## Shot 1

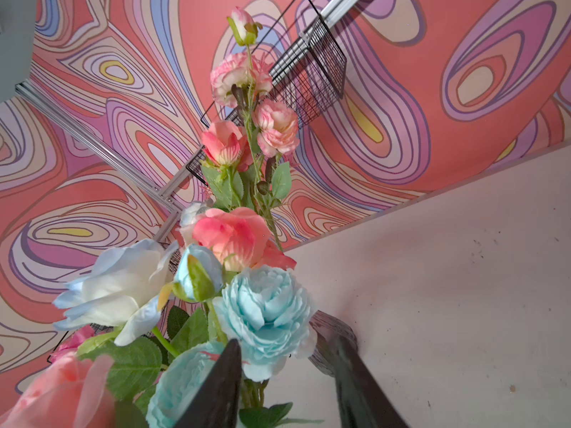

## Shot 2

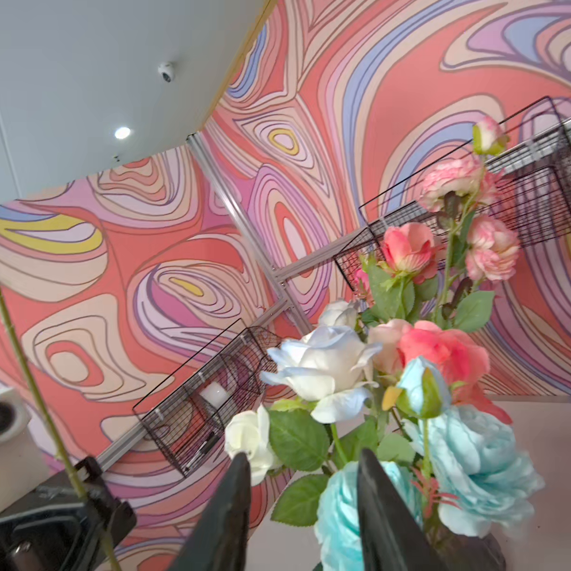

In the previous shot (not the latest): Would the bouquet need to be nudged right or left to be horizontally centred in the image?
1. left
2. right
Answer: 2
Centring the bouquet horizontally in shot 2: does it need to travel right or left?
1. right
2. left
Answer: 2
